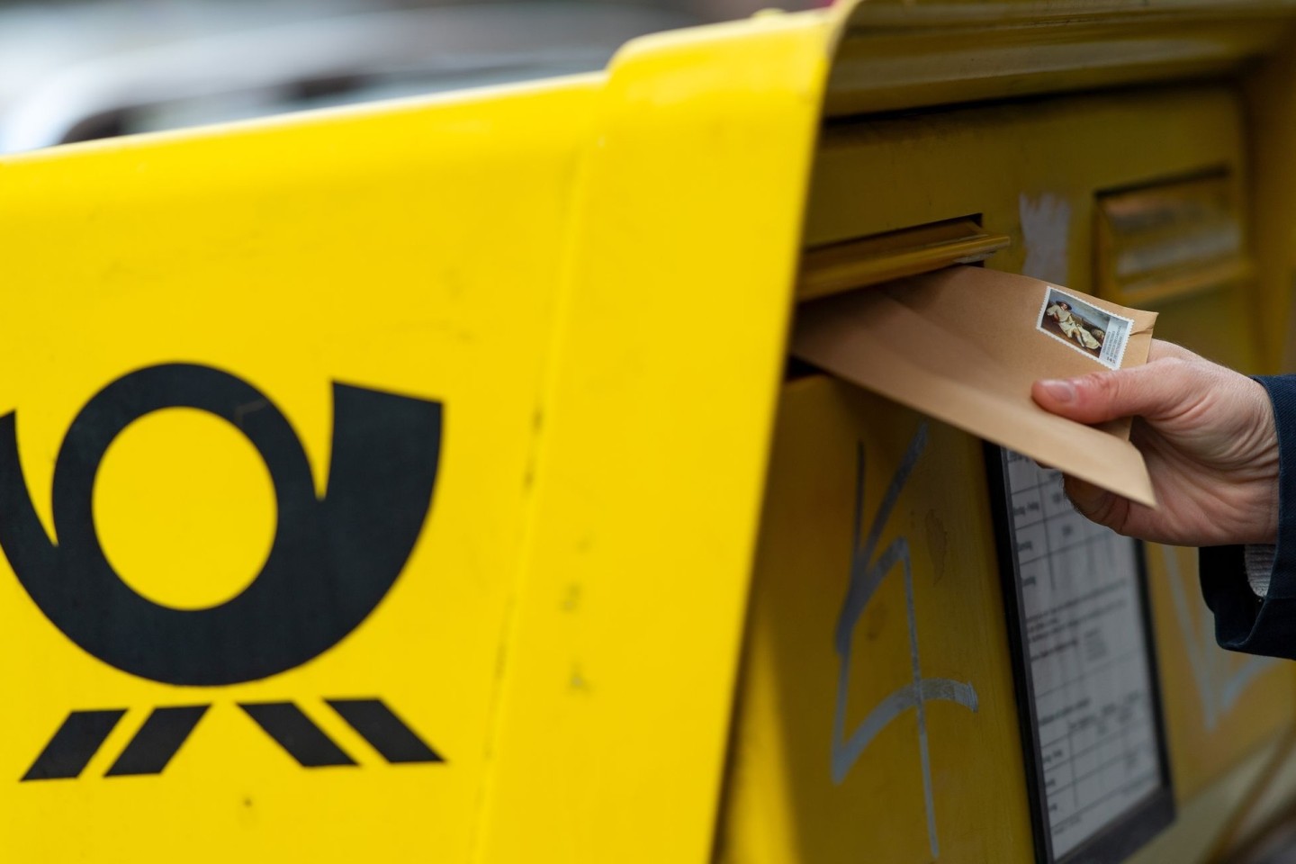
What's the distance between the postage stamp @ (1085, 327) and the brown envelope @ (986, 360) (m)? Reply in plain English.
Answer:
approx 0.059 m
